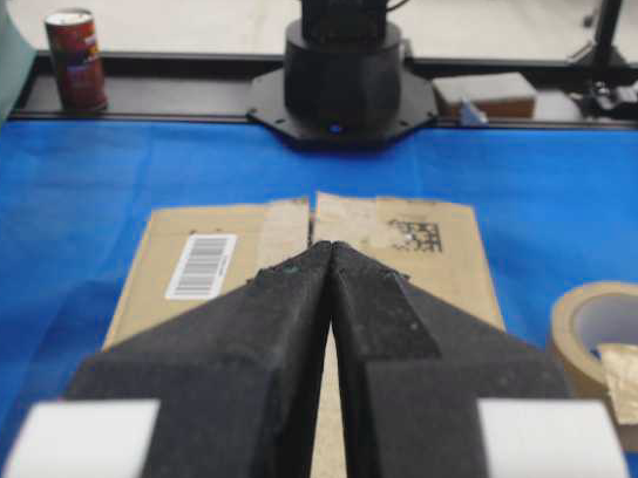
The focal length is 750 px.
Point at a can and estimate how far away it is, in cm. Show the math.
Pixel: (76, 57)
Opposite edges: (53, 67), (100, 58)
Apparent size = √((100 − 53)² + (67 − 58)²) = 48 px
Physical size ≈ 5.2 cm
Depth = focal length × physical size ÷ apparent size = 750 × 5.2 ÷ 48 = 81.2 cm
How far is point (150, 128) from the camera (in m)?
0.785
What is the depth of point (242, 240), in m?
0.448
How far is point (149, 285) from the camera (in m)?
0.409
